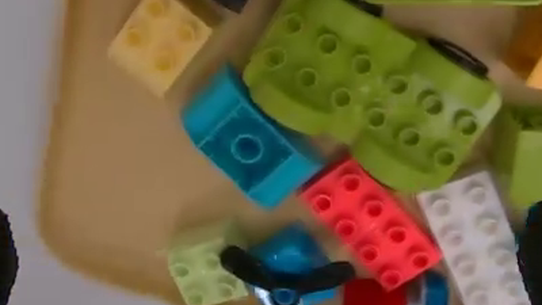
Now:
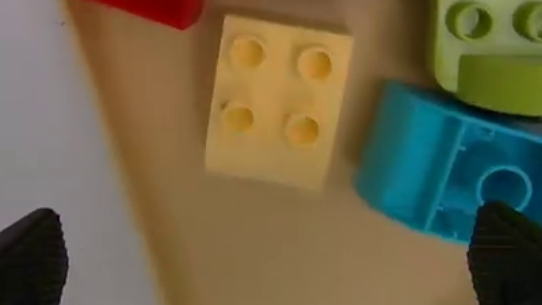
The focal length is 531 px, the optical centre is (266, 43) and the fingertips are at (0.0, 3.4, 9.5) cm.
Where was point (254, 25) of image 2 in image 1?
out of view
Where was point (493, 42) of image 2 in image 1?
[276, 72]
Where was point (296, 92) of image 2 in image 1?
[169, 41]
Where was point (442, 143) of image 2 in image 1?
[228, 107]
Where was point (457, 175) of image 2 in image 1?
[229, 128]
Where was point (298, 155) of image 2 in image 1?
[156, 73]
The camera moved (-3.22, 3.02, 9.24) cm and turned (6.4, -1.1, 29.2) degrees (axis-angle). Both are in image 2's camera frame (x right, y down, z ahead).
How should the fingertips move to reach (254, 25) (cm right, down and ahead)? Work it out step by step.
Same point in image 1: out of view, so can't triangulate
Depth ≈ 12.8 cm
Right of the camera = (x - centre x) · depth / focal length = (254 - 266) · 12.8 / 531 = -0.3 cm
Down from the camera = (y - centre y) · depth / focal length = (25 - 43) · 12.8 / 531 = -0.4 cm
From the fingertips = (right, down, depth) - fingertips = (-0.3, -0.4, 12.8) - (0.0, 3.4, 9.5) = (-0.3, -3.8, 3.3) cm
Between the fingers? no
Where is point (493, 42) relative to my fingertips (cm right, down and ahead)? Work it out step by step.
Same point in image 1: (276, 72)
Lens distortion: small
Without the rotation = (276, 72) rotated by (-6.4, 1.1, -29.2) degrees = (314, 118)
Shift in x = 314 - 493 = -179 px
Pixels from centre = 314 - 266 = 48 px
Depth = (focal length · move right - pixels from centre · move ahead) / shift = (531 · (-3.22) - 48 · 9.24) / (-179) = (-1709.82 - 443.52) / (-179) = -2153.34 / (-179) = 12.0 cm
Right of the camera = (x - centre x) · depth / focal length = (493 - 266) · 12.0 / 531 = 5.1 cm
Down from the camera = (y - centre y) · depth / focal length = (42 - 43) · 12.0 / 531 = 0.0 cm
From the fingertips = (right, down, depth) - fingertips = (5.1, 0.0, 12.0) - (0.0, 3.4, 9.5) = (5.1, -3.4, 2.5) cm
Between the fingers? no
